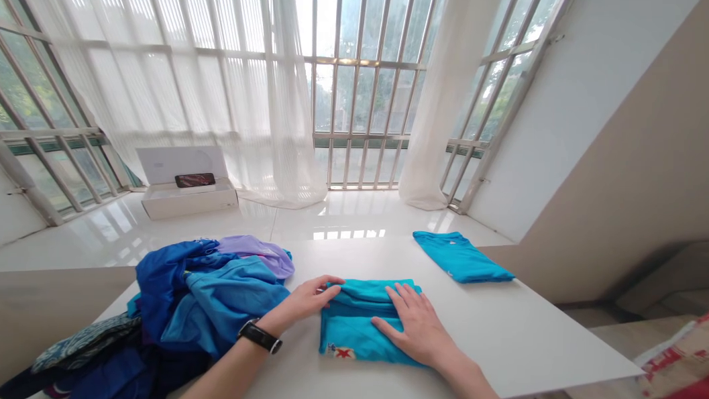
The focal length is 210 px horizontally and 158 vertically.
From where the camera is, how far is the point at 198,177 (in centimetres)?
97.7

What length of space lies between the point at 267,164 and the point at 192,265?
0.832 metres

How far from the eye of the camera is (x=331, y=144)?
1.134 metres

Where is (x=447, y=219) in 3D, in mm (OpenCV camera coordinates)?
(483, 143, 1178)

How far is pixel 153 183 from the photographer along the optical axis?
88.7cm

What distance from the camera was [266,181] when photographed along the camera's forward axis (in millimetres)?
1101

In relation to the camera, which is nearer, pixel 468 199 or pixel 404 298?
pixel 404 298

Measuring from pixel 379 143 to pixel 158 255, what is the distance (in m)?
1.136

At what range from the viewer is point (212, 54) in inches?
30.01

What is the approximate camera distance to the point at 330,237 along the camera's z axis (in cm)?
155.5

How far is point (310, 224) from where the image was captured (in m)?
1.438

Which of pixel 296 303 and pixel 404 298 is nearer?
pixel 296 303

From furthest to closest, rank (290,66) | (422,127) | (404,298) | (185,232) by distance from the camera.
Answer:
(185,232), (422,127), (290,66), (404,298)

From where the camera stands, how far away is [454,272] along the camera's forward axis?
0.548 m

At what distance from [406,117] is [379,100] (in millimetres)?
188

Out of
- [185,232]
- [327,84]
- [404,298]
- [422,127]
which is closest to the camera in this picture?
[404,298]

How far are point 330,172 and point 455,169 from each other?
66.9 centimetres

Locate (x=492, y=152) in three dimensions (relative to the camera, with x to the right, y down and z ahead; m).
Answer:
(0.558, -0.256, 0.928)

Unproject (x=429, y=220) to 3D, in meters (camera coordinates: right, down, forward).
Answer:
(0.462, 0.173, 1.381)

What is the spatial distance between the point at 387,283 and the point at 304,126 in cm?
93.8

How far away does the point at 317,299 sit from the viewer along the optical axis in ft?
1.160

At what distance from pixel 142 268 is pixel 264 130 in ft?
2.897
